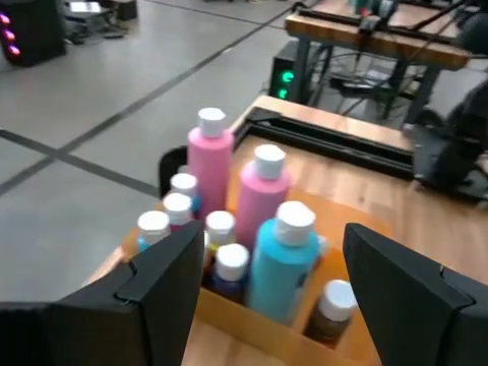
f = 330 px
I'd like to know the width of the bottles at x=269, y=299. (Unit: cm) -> 4.8 cm
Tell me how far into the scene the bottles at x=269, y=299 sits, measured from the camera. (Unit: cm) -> 27.6 cm
